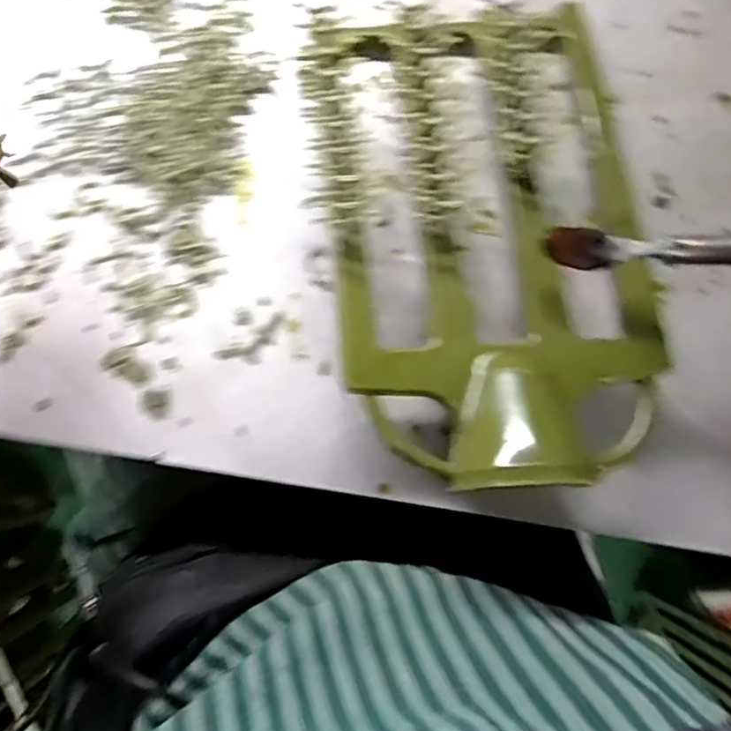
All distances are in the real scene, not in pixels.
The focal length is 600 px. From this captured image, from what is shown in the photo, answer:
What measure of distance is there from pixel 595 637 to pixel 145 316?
29.8 centimetres

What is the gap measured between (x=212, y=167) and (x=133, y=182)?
0.052m

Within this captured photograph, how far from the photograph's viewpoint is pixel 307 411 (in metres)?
0.368

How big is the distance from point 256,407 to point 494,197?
200 millimetres

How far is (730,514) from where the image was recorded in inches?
15.15

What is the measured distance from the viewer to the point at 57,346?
0.360 m

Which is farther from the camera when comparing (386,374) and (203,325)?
(203,325)

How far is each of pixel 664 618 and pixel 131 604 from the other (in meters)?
0.901

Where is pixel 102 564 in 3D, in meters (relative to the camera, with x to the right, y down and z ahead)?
(-0.208, 0.154, 0.482)

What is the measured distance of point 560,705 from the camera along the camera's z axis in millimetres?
291

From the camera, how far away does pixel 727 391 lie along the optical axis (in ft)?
1.286

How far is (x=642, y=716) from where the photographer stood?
27.9cm

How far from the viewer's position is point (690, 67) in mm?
406

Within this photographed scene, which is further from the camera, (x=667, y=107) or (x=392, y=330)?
(x=667, y=107)

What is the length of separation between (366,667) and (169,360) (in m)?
0.196

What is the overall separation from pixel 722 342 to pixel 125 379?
1.199ft

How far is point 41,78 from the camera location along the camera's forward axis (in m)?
0.369

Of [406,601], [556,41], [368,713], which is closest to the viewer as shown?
[368,713]

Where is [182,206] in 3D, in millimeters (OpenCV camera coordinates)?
(-119, -103, 371)

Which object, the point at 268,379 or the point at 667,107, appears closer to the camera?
the point at 268,379

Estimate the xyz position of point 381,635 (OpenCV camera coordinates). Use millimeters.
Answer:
(6, 136, 335)

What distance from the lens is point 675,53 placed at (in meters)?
0.404

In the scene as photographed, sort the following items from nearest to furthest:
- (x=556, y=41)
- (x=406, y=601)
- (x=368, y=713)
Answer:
1. (x=368, y=713)
2. (x=406, y=601)
3. (x=556, y=41)
